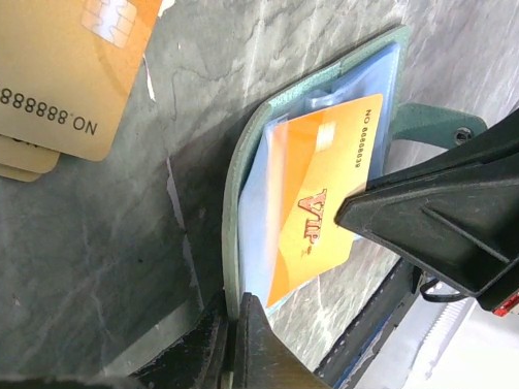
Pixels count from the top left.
The pinched orange card located at (327, 138): still ahead of the fingertips after they advance 100 mm in the direction they face? Answer yes or no. no
lateral delta fingertips to the pinched orange card located at (327, 138)
Answer in a sentence. The lateral shift required before the jaws line up with the pinched orange card located at (327, 138) is 31 mm to the right.
